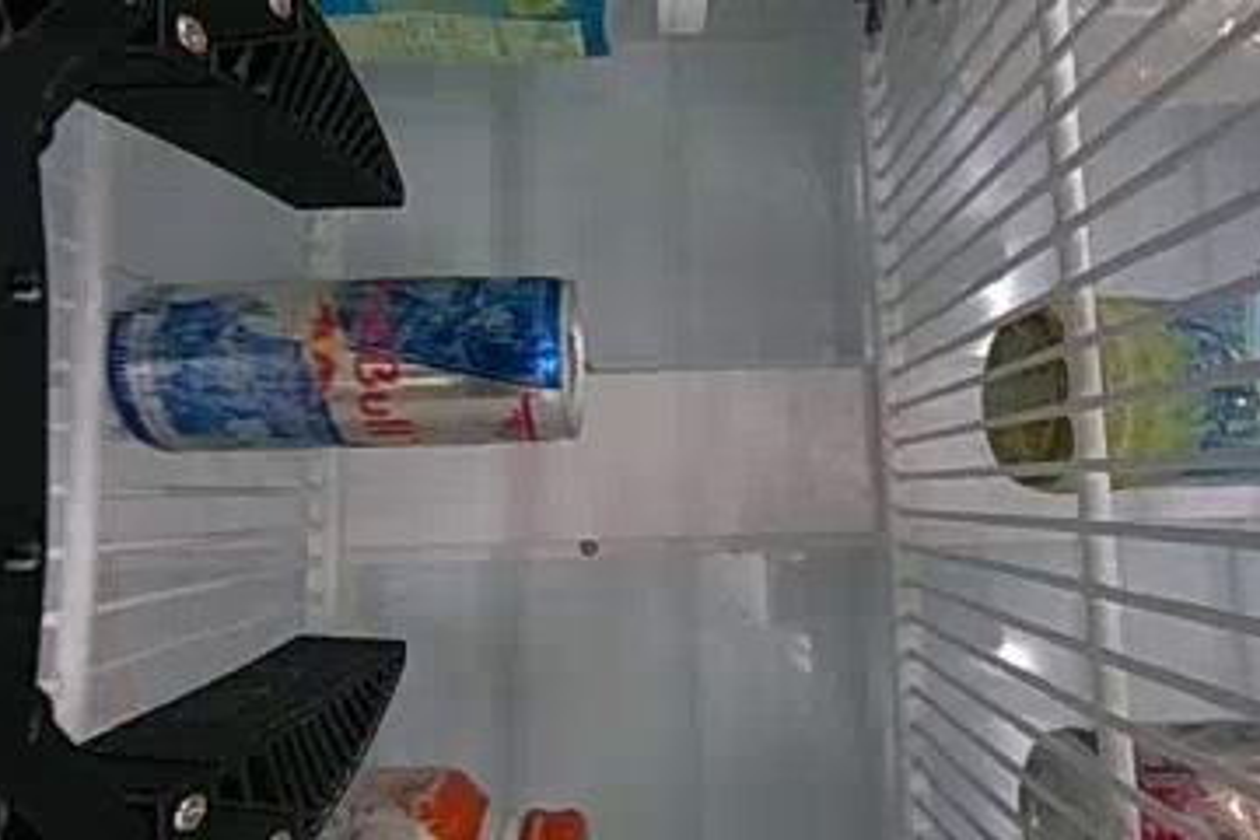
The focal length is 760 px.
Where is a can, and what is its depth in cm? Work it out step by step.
Pixel: (421, 358)
Edges: (109, 373), (581, 355)
Size in pixels = √((581 - 109)² + (373 - 355)²) = 472 px
Physical size ≈ 13.4 cm
Depth = focal length × physical size / size in pixels = 760 × 13.4 / 472 = 21.6 cm
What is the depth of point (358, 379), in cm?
21.7
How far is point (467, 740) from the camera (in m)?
0.377
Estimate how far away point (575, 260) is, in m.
0.398
